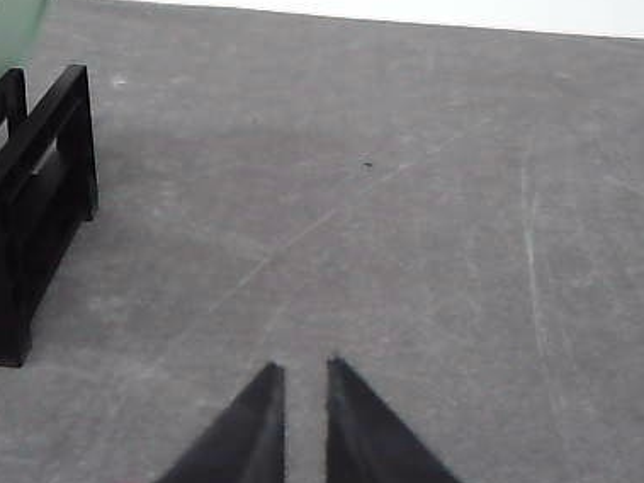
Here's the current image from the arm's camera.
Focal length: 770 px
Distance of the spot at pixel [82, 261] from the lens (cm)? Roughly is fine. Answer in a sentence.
I'd say 35 centimetres.
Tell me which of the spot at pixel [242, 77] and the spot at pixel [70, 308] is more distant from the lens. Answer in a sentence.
The spot at pixel [242, 77] lies farther out.
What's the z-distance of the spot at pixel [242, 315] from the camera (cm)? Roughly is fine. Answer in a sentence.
I'd estimate 33 centimetres.
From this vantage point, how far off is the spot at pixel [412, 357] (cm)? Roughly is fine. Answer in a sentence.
It's about 32 centimetres away.
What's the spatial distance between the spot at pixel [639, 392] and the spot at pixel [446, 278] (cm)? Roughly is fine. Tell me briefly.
Best guess: 10 centimetres.
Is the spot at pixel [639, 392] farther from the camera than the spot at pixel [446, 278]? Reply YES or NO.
NO.
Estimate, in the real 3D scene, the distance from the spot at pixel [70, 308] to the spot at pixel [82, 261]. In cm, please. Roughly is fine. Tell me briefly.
approx 3 centimetres
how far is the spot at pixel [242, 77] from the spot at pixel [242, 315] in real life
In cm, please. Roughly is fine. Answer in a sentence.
It's about 27 centimetres.
